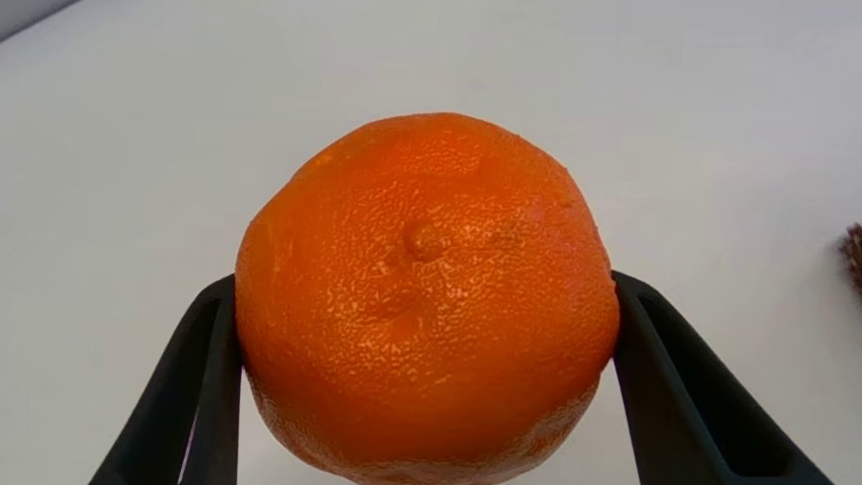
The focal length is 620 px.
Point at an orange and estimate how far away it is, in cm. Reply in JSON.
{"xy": [430, 305], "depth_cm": 8.8}
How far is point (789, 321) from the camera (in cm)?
28.3
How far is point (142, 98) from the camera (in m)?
0.332
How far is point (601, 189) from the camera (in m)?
0.305
